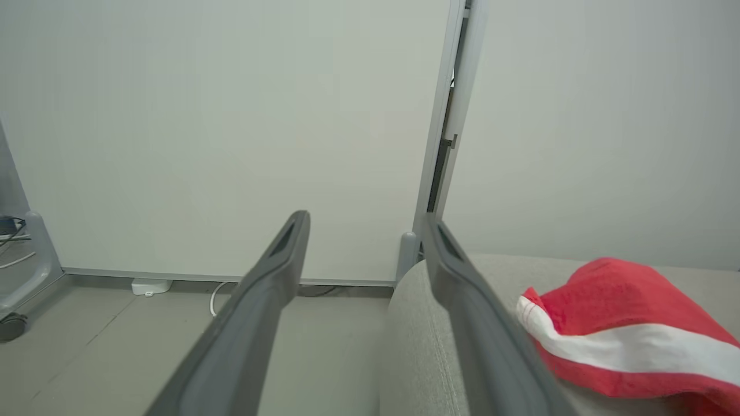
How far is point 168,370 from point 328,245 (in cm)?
43.5

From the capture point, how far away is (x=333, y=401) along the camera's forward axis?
56.2cm

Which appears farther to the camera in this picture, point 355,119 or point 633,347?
point 355,119

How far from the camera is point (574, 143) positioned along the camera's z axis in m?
0.662

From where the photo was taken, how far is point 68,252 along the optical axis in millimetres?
706

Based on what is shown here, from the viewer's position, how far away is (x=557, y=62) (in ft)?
1.921

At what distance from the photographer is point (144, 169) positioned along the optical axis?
63.1 cm

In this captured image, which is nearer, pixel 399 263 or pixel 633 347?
pixel 633 347

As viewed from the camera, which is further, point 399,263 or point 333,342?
point 399,263

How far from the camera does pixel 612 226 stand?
765mm

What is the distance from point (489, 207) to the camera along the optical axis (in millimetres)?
724

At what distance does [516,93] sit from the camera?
61.0 centimetres

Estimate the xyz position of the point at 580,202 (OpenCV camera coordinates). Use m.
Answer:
(0.557, -0.007, 0.729)

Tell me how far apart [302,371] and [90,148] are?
2.249 feet

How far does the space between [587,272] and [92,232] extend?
3.305 ft

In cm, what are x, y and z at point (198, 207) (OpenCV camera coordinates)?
(-41.2, 0.4, 67.6)

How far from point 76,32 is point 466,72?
0.787 meters

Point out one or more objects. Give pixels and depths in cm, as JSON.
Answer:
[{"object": "light grey seat", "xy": [416, 347], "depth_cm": 33.3}]
